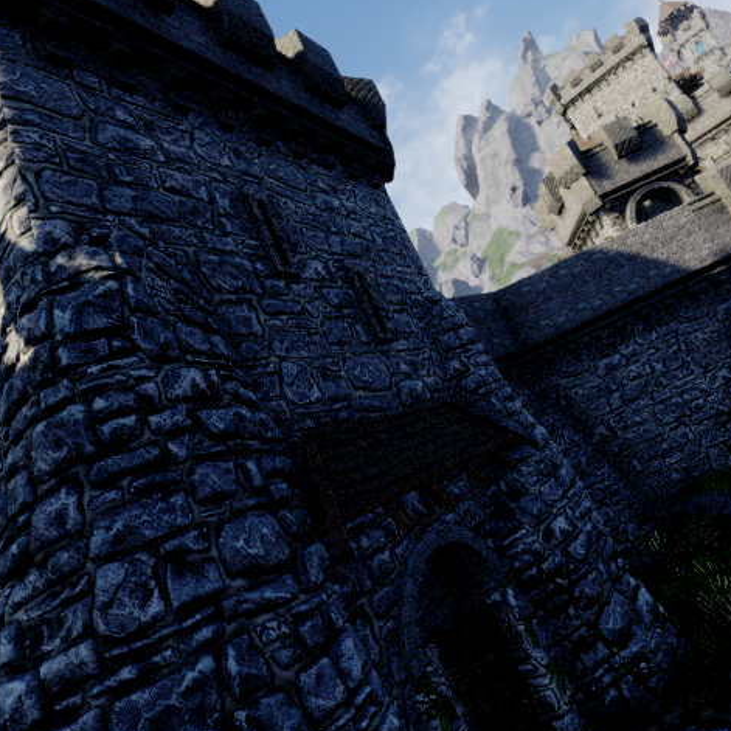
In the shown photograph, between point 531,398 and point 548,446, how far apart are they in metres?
6.41

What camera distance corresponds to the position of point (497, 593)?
9.63m

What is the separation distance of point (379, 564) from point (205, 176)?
284 inches

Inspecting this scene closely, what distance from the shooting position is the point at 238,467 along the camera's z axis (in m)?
6.04

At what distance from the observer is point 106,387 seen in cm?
567

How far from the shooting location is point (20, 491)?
5557 millimetres

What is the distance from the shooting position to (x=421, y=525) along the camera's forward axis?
879cm

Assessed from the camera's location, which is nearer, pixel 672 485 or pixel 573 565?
pixel 573 565

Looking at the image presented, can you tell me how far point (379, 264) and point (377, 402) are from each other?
410 cm

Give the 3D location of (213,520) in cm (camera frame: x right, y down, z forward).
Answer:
(-151, 155, 535)

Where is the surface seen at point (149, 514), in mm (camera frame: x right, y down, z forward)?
(-2069, 1429, 5176)

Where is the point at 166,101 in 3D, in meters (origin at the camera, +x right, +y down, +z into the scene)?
(-3.64, -4.91, 9.20)

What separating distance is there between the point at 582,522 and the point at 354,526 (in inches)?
239

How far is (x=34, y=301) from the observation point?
6.21m

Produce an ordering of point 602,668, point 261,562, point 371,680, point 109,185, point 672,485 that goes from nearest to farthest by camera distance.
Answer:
1. point 261,562
2. point 371,680
3. point 109,185
4. point 602,668
5. point 672,485

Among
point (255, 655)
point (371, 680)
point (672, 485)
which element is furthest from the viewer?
point (672, 485)

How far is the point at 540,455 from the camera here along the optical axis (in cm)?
1139

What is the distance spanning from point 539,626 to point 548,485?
9.00 ft

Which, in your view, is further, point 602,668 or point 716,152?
point 716,152

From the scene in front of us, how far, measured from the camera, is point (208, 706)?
4.51 m

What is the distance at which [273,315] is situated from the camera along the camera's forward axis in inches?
338

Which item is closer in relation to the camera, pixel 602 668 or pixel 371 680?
pixel 371 680

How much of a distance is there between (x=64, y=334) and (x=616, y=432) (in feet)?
57.2
